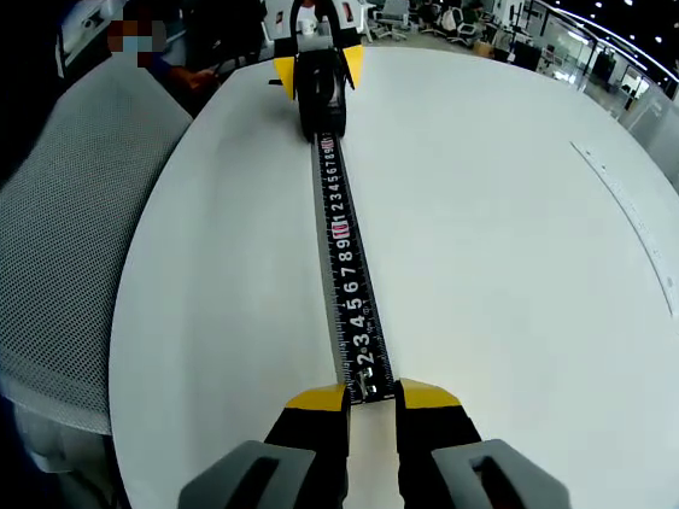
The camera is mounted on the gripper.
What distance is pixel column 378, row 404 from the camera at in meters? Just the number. 0.115
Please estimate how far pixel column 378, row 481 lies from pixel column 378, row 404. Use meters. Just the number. 0.046
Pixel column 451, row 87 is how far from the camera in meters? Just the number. 0.316
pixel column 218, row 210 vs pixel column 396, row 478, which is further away pixel column 218, row 210
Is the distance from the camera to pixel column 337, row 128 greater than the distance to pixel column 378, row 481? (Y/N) Y
